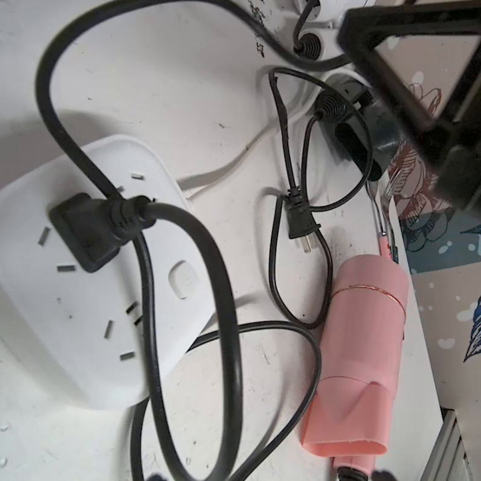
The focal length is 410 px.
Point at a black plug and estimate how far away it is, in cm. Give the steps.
Pixel: (99, 225)
Endpoints: (66, 244), (134, 197)
Size in pixels = √((134 − 66)² + (244 − 197)²) = 83 px
Actual size ≈ 3.1 cm
Distance = focal length × actual size ÷ size in pixels = 410 × 3.1 ÷ 83 = 15.3 cm
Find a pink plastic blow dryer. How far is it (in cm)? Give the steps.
Pixel: (348, 417)
Endpoints: (322, 354), (398, 370)
Size in pixels = √((398 − 322)² + (370 − 354)²) = 78 px
Actual size ≈ 5.7 cm
Distance = focal length × actual size ÷ size in pixels = 410 × 5.7 ÷ 78 = 30.0 cm
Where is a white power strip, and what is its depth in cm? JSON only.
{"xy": [63, 315], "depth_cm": 15.2}
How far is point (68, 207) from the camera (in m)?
0.155
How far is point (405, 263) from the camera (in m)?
0.584
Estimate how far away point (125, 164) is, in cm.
18.5
